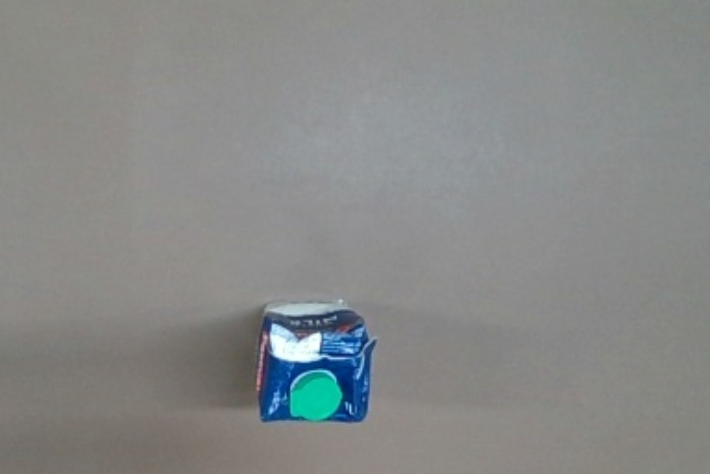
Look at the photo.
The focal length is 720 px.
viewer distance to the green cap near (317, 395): 46 cm
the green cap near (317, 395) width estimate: 3 cm
